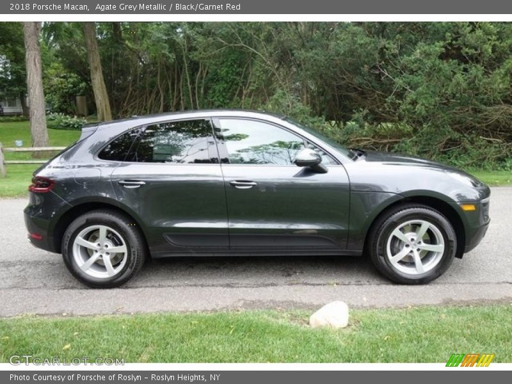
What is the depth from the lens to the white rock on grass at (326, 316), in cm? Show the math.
Opposite edges: (309, 318), (349, 318)
True span across the view ≈ 30.4 cm
Span in the image = 349 - 309 = 40 px
Focal length ≈ 410 px
Depth = focal length * true span / span in the image = 410 * 30.4 / 40 = 311.6 cm
